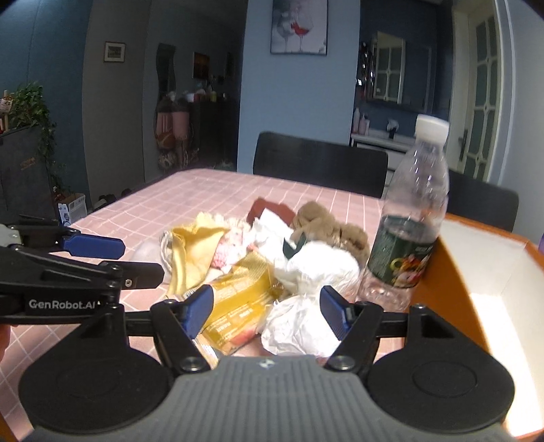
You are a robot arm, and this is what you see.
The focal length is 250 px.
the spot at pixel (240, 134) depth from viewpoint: 79.0in
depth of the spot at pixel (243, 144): 80.2in
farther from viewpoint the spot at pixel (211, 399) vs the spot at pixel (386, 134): the spot at pixel (386, 134)
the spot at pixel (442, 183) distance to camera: 7.1in
